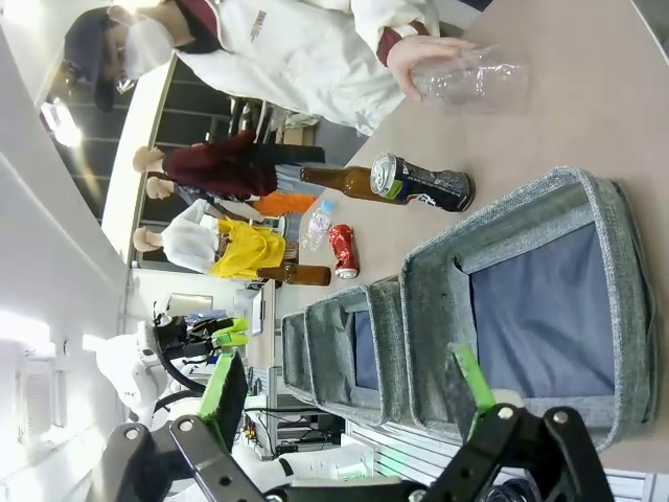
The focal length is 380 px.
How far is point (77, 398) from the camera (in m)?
2.996
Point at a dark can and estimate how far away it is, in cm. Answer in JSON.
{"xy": [398, 180], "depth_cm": 44.7}
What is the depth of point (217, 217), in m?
2.868
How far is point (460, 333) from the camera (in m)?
0.471
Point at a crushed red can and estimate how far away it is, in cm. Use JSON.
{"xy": [347, 269], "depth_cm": 82.4}
